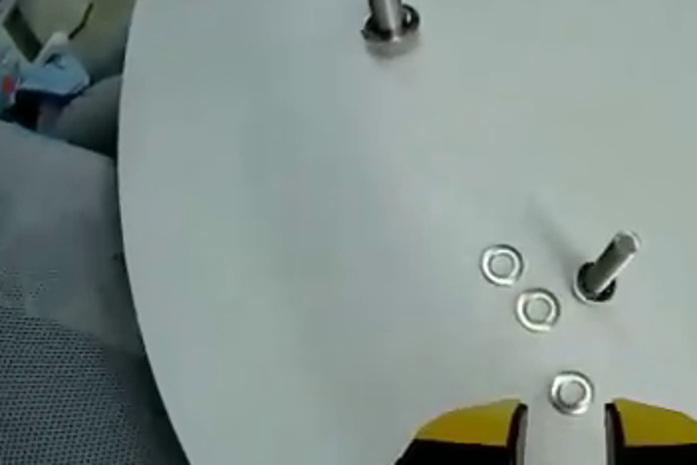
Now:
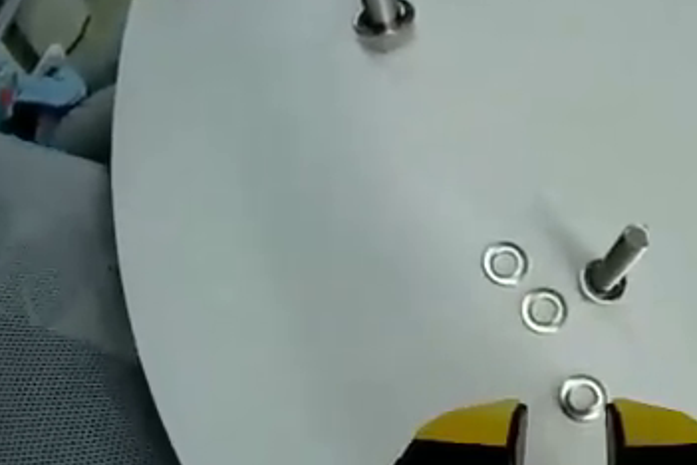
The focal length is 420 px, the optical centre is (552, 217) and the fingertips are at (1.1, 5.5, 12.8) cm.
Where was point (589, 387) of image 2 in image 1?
[578, 382]
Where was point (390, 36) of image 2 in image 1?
[396, 43]
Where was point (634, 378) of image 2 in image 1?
[627, 377]
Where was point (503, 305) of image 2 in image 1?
[499, 304]
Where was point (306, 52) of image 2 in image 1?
[312, 53]
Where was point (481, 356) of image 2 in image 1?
[477, 354]
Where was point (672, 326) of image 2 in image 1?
[660, 328]
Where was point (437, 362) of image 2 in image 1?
[436, 358]
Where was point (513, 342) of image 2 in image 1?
[508, 340]
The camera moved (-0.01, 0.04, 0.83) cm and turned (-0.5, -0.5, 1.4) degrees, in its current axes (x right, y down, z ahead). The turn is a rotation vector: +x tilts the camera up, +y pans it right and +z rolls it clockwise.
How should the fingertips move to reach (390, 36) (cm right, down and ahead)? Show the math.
Match in image 1: (396, 43)
Lens distortion: too large to triangulate
Depth by eye: about 21.0 cm
Right of the camera: about -9.2 cm
Down from the camera: about -10.2 cm
Offset = (right, down, depth) - fingertips = (-9.2, -10.2, 21.0) - (1.1, 5.5, 12.8) = (-10.3, -15.7, 8.2) cm
Would closing now pinch that exact spot? no
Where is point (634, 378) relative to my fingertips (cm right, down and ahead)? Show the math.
Match in image 1: (627, 377)
Lens distortion: small
With the camera's turn undone = (627, 377) rotated by (0.5, 0.5, -1.4) degrees = (634, 371)
Disparity in y = 371 - 378 = -7 px, too small to triangulate
Depth by eye: about 16.5 cm
Right of the camera: about 3.4 cm
Down from the camera: about 6.8 cm
Offset = (right, down, depth) - fingertips = (3.4, 6.8, 16.5) - (1.1, 5.5, 12.8) = (2.3, 1.3, 3.7) cm
Would closing now pinch that exact spot? no
